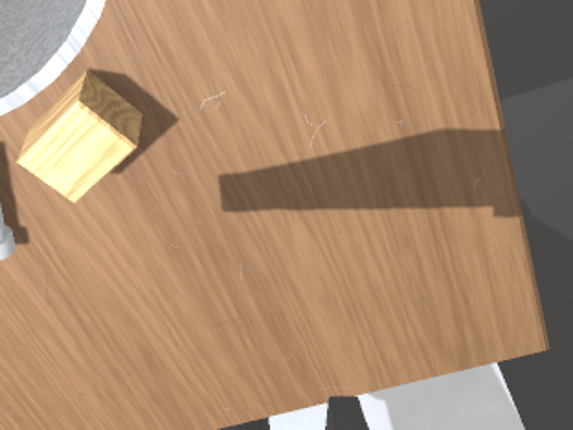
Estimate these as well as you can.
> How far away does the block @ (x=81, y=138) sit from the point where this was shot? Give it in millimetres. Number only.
215
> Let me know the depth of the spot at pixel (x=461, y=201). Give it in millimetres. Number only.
271
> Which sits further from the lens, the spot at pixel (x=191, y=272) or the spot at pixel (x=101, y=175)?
spot at pixel (x=191, y=272)
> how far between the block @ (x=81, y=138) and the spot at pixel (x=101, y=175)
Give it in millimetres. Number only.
14
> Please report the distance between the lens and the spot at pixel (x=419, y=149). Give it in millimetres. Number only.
256
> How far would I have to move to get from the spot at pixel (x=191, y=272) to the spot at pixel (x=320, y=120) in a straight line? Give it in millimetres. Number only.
80
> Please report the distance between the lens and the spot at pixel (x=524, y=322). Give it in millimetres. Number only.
312
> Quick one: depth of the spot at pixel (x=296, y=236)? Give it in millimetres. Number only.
275
